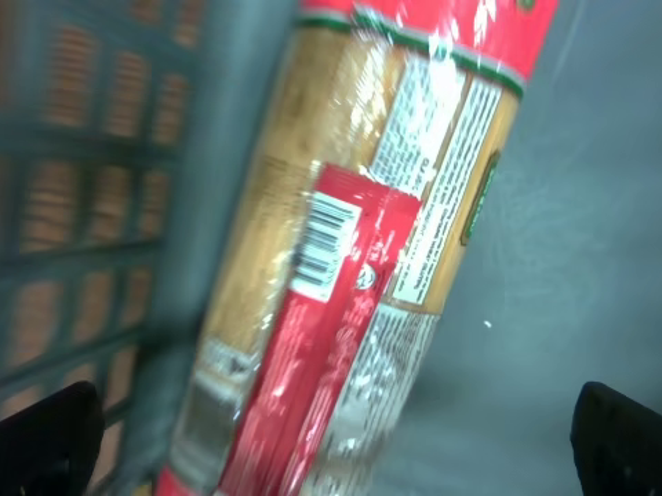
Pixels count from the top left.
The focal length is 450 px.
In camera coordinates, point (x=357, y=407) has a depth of 0.160 m.
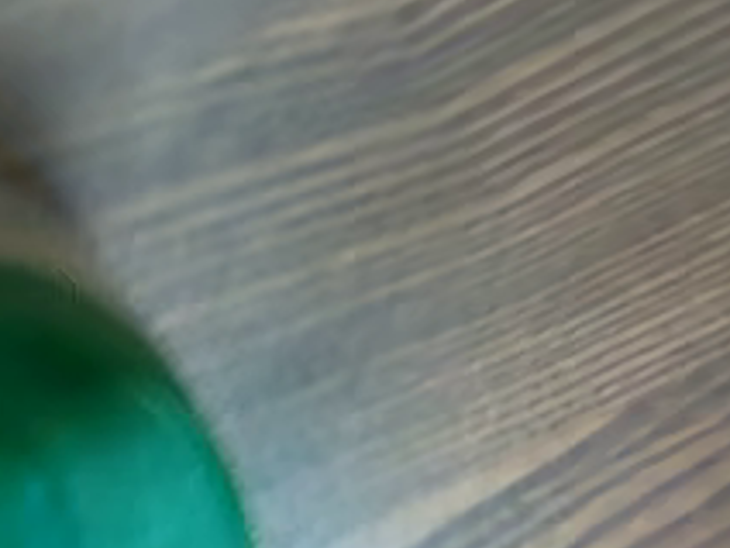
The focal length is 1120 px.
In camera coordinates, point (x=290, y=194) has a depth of 0.202 m.
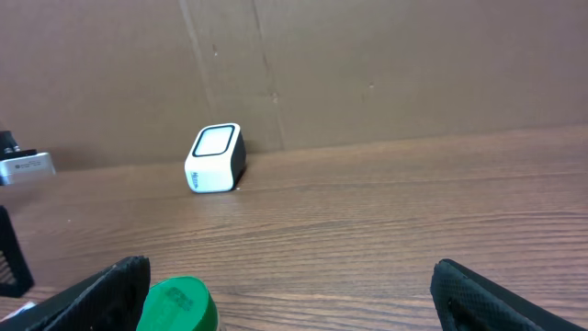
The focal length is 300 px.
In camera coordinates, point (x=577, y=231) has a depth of 0.315 m.
